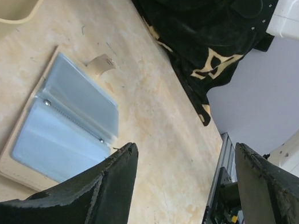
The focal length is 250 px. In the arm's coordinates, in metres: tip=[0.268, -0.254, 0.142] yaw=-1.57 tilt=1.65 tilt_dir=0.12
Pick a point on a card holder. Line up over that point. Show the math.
Card holder: at (70, 121)
Going straight down, the gripper lands at: (45, 205)
Gap right in the image ~ -0.017 m (as if seen from straight overhead; perspective puts the point's pixel right of the landing spot)
Gap up in the image ~ 0.077 m
Image right, in the arm's axes = (cos(yaw), sin(yaw)) = (cos(-1.57), sin(-1.57)) = (0.001, -1.000)
Image up, in the arm's axes = (-sin(yaw), cos(yaw)) = (1.000, 0.001)
Move = gap right * image right + gap up * image up = -0.017 * (0.001, -1.000) + 0.077 * (1.000, 0.001) = (0.077, 0.017) m
Target = tip + move = (0.268, -0.254) + (0.077, 0.017) = (0.345, -0.237) m
Length of the move = sqrt(0.077**2 + 0.017**2) = 0.079 m
Lined up already (within 0.02 m)? 0.079 >= 0.02, so no
